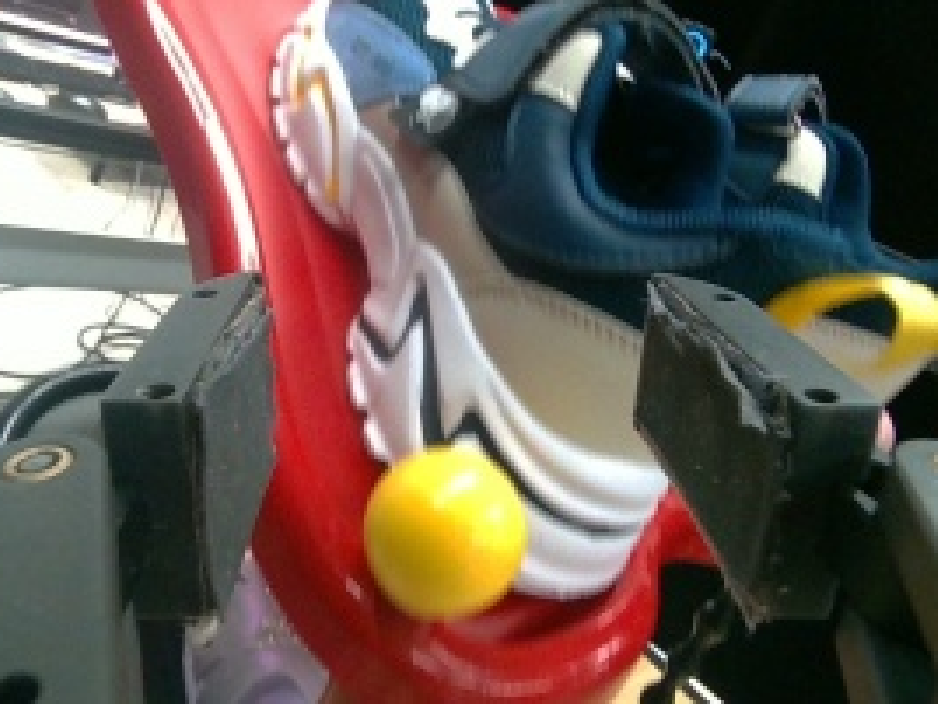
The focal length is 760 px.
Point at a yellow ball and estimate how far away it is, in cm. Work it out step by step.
Position in the image: (446, 534)
Opposite edges: (446, 446), (446, 621)
Size in pixels = 621 - 446 = 175 px
True size ≈ 3.4 cm
Distance from the camera = focal length · true size / size in pixels = 760 · 3.4 / 175 = 14.8 cm
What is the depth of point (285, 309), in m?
0.194
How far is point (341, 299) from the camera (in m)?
0.210
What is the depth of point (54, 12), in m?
1.468
